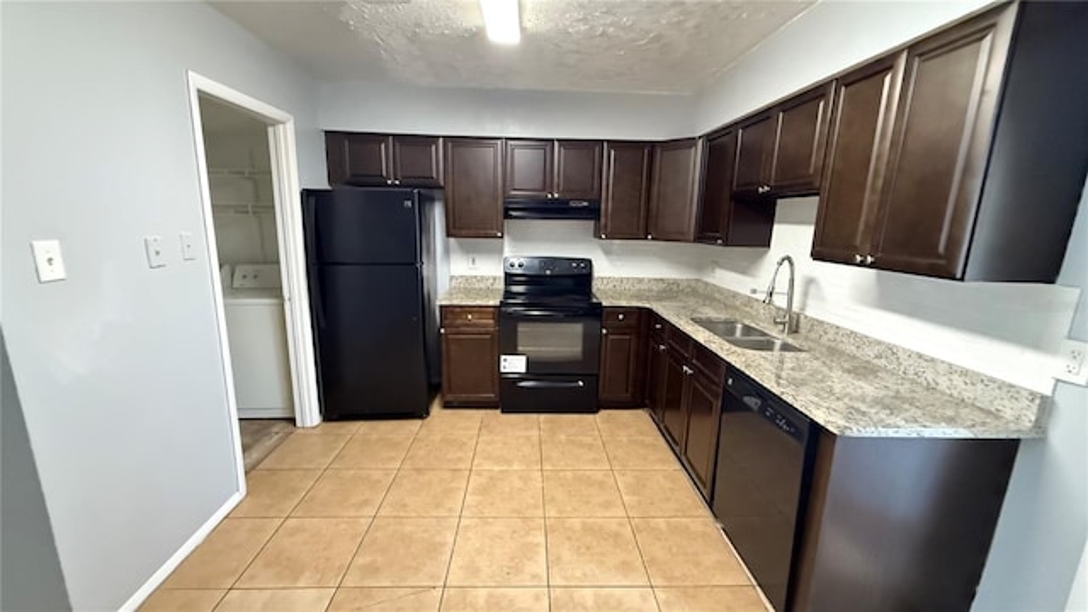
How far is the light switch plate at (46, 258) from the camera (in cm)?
130.9
